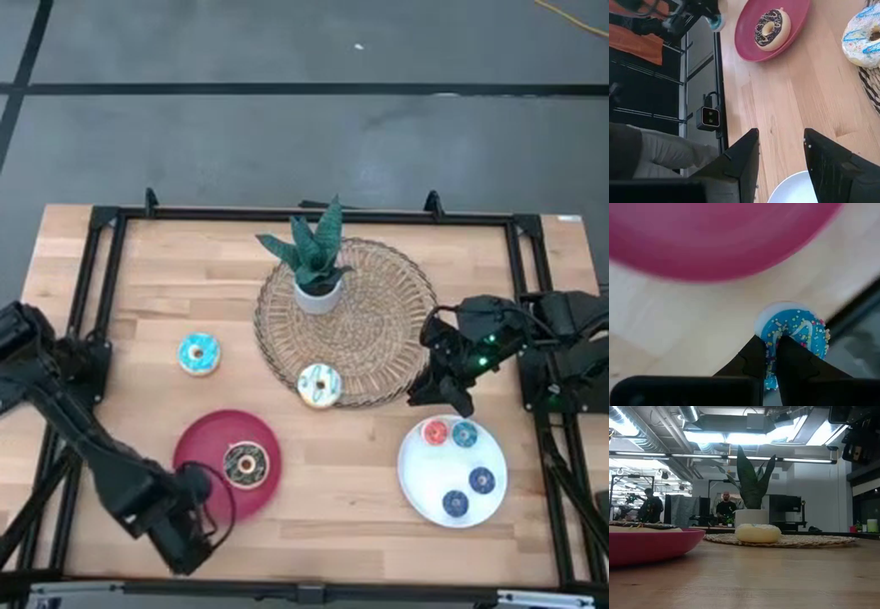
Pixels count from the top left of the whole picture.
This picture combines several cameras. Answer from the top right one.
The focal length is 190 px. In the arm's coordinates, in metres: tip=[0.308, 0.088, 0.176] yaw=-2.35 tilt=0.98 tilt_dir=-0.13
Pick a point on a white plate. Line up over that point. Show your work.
White plate: at (792, 196)
Where the gripper would land: (874, 159)
Gap right in the picture ≈ -0.119 m
Gap up in the picture ≈ -0.047 m
Picture right, in the arm's axes = (cos(yaw), sin(yaw)) = (cos(-2.35), sin(-2.35)) = (-0.703, -0.711)
Picture up, in the arm's axes = (-sin(yaw), cos(yaw)) = (0.711, -0.703)
Move = gap right · picture right + gap up · picture up = -0.119 · (-0.703, -0.711) + (-0.047) · (0.711, -0.703) = (0.050, 0.118) m
New position = tip + move = (0.308, 0.088) + (0.050, 0.118) = (0.358, 0.206) m
Distance to move = √(0.050² + 0.118²) = 0.128 m
Lined up before moving (within 0.02 m)? 0.128 ≥ 0.02, so no
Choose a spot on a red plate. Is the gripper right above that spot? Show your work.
Red plate: at (796, 22)
Where the gripper would land: (874, 159)
Gap right in the picture ≈ -0.082 m
Gap up in the picture ≈ 0.251 m
Picture right, in the arm's axes = (cos(yaw), sin(yaw)) = (cos(-2.35), sin(-2.35)) = (-0.703, -0.711)
Picture up, in the arm's axes = (-sin(yaw), cos(yaw)) = (0.711, -0.703)
Move = gap right · picture right + gap up · picture up = -0.082 · (-0.703, -0.711) + 0.251 · (0.711, -0.703) = (0.236, -0.118) m
New position = tip + move = (0.308, 0.088) + (0.236, -0.118) = (0.544, -0.030) m
Distance to move = √(0.236² + (-0.118)²) = 0.264 m
Lined up (within 0.02 m)? 0.264 ≥ 0.02, so no
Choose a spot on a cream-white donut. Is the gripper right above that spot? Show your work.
Cream-white donut: at (877, 34)
Where the gripper would land: (874, 159)
Gap right in the picture ≈ 0.040 m
Gap up in the picture ≈ 0.152 m
Picture right, in the arm's axes = (cos(yaw), sin(yaw)) = (cos(-2.35), sin(-2.35)) = (-0.703, -0.711)
Picture up, in the arm's axes = (-sin(yaw), cos(yaw)) = (0.711, -0.703)
Move = gap right · picture right + gap up · picture up = 0.040 · (-0.703, -0.711) + 0.152 · (0.711, -0.703) = (0.080, -0.135) m
New position = tip + move = (0.308, 0.088) + (0.080, -0.135) = (0.388, -0.047) m
Distance to move = √(0.080² + (-0.135)²) = 0.157 m
Lined up (within 0.02 m)? 0.157 ≥ 0.02, so no
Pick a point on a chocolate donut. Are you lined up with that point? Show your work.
Chocolate donut: at (770, 27)
Where the gripper would land: (874, 159)
Gap right in the picture ≈ -0.133 m
Gap up in the picture ≈ 0.260 m
Picture right, in the arm's axes = (cos(yaw), sin(yaw)) = (cos(-2.35), sin(-2.35)) = (-0.703, -0.711)
Picture up, in the arm's axes = (-sin(yaw), cos(yaw)) = (0.711, -0.703)
Move = gap right · picture right + gap up · picture up = -0.133 · (-0.703, -0.711) + 0.260 · (0.711, -0.703) = (0.278, -0.088) m
New position = tip + move = (0.308, 0.088) + (0.278, -0.088) = (0.586, 0.000) m
Distance to move = √(0.278² + (-0.088)²) = 0.292 m
Lined up (within 0.02 m)? 0.292 ≥ 0.02, so no
